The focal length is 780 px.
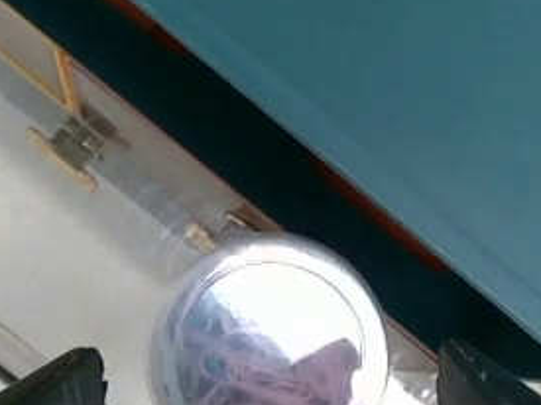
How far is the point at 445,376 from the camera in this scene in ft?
0.45

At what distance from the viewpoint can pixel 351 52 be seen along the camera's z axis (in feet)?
0.59

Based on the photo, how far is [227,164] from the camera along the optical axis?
24.5 cm

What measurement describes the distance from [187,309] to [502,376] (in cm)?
8.8

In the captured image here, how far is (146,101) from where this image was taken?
24.5 centimetres

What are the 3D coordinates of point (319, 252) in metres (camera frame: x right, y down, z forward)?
(0.012, 0.012, 0.189)

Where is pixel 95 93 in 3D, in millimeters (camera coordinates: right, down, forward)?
(-58, -36, 262)

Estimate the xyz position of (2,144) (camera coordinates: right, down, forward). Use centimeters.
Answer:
(-13.2, -2.8, 39.0)

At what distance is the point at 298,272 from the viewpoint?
0.19 m

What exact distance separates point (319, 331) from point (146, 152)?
0.399 ft

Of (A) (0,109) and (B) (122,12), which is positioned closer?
(B) (122,12)

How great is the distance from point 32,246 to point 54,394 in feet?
0.91

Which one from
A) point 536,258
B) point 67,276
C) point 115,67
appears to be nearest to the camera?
point 536,258

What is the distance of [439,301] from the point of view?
0.815 ft

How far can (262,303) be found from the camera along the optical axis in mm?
185

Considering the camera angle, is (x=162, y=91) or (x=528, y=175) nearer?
(x=528, y=175)

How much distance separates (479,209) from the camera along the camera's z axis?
179 millimetres

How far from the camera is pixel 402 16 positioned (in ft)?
0.60

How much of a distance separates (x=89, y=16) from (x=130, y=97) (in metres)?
0.03

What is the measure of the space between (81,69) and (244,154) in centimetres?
5.8

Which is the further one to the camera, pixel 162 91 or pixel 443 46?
pixel 162 91

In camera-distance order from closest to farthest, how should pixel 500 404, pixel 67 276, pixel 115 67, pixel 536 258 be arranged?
pixel 500 404
pixel 536 258
pixel 115 67
pixel 67 276

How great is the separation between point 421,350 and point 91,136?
0.534 ft
